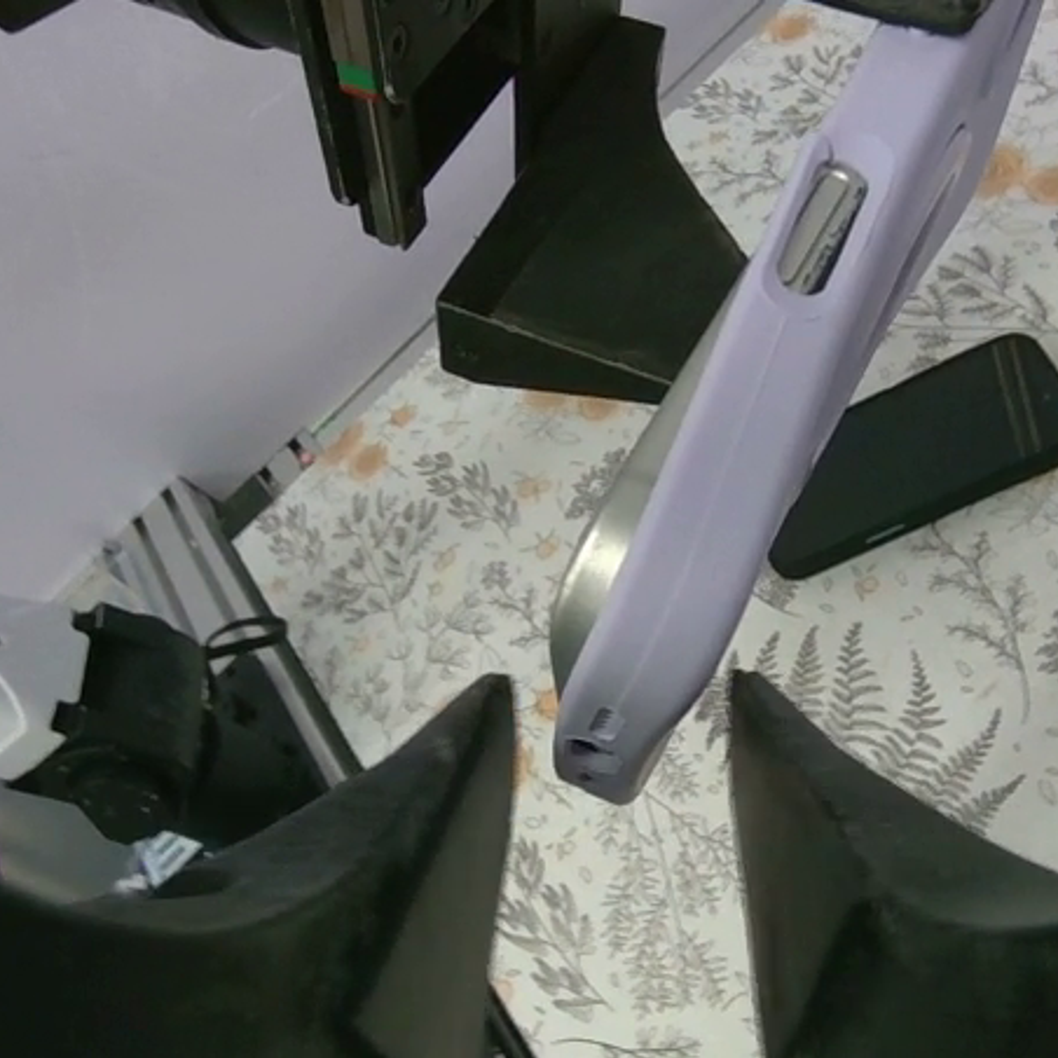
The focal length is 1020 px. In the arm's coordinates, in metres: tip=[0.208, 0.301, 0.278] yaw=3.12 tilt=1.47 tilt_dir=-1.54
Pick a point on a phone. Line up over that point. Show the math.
Phone: pixel (984, 422)
Where the gripper would land: (976, 1007)
Offset right in the image ≈ 0.050 m
Offset up in the image ≈ 0.236 m
Image right, in the arm's axes = (cos(yaw), sin(yaw)) = (cos(3.12), sin(3.12)) = (-1.000, 0.022)
Image up, in the arm's axes = (-sin(yaw), cos(yaw)) = (-0.022, -1.000)
Move = offset right × image right + offset up × image up = 0.050 × (-1.000, 0.022) + 0.236 × (-0.022, -1.000) = (-0.055, -0.235) m
Goal = tip + move = (0.208, 0.301) + (-0.055, -0.235) = (0.153, 0.066) m
Distance to move = √((-0.055)² + (-0.235)²) = 0.241 m
Lined up to begin with (within 0.02 m)? 0.241 ≥ 0.02, so no
